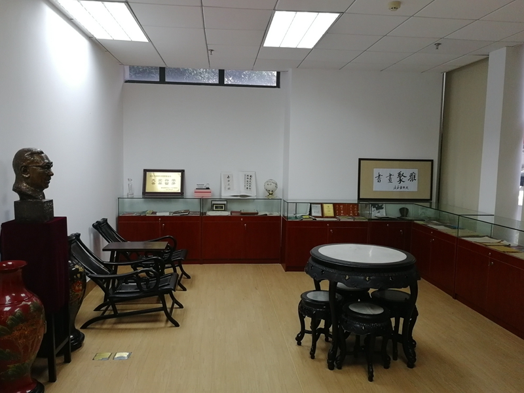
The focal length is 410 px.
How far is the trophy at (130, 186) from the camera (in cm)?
566.0
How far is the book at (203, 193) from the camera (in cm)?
578.3
